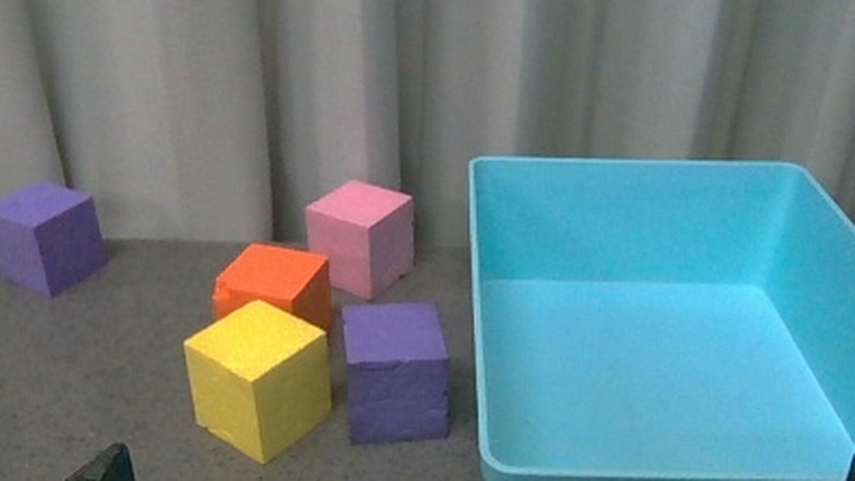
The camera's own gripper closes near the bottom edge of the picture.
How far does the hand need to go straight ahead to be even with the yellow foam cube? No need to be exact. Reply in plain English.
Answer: Ignoring sideways offset, the yellow foam cube is ahead of the fingertips along the gripper's pointing direction by 12 in.
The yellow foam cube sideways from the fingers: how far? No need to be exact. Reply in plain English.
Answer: Relative to the jaws, the side-to-side position of the yellow foam cube is 3 in to the left.
